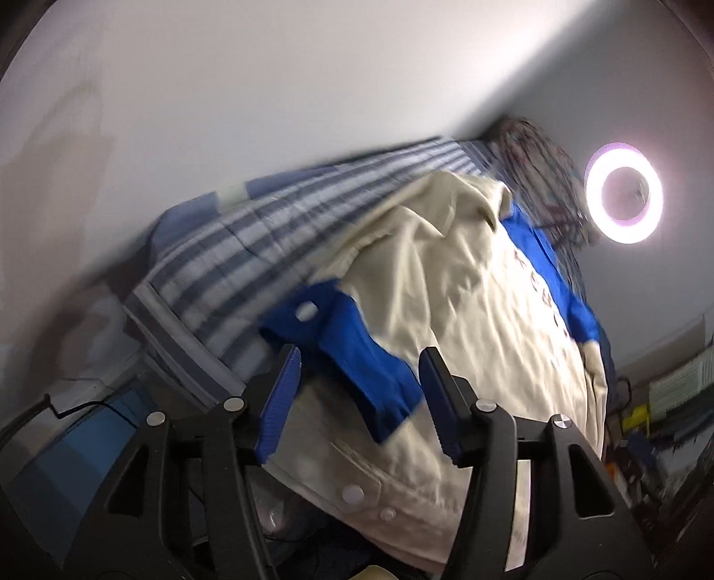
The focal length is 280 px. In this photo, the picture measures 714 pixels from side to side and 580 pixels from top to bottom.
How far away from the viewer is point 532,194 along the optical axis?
1111 mm

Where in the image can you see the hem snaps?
(353,493)

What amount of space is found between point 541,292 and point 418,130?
410 mm

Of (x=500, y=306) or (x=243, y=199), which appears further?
(x=500, y=306)

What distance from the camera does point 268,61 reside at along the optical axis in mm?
122

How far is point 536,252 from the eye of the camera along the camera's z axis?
1.925 ft

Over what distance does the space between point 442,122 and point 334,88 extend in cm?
41.8

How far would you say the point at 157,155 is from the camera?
0.400 feet

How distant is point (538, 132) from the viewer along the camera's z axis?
0.92 metres

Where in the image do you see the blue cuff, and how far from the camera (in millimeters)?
[353,353], 147 millimeters

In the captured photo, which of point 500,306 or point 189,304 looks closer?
point 189,304

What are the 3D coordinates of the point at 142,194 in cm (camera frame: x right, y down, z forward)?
(-14.2, -6.0, 13.5)

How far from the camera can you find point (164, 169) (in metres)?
0.14

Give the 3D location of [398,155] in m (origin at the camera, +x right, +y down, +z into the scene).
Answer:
(0.061, -0.188, 0.370)

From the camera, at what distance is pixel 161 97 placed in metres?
0.09

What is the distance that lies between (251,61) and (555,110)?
1.80 metres

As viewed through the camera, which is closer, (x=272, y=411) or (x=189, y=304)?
(x=272, y=411)

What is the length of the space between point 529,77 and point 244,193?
107.0 cm

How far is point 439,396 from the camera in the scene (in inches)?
3.31
